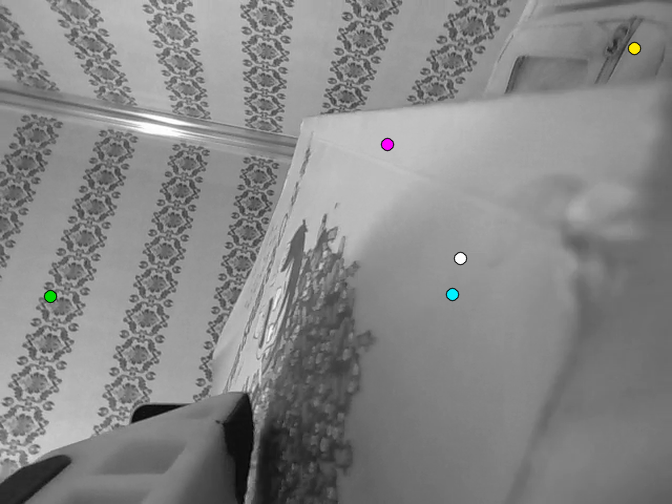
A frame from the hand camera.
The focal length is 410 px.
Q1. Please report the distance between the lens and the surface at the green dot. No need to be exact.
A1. 66 centimetres

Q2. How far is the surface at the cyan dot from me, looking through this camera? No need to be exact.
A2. 6 centimetres

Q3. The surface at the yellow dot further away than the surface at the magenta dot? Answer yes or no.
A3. yes

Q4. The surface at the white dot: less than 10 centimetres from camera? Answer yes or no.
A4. yes

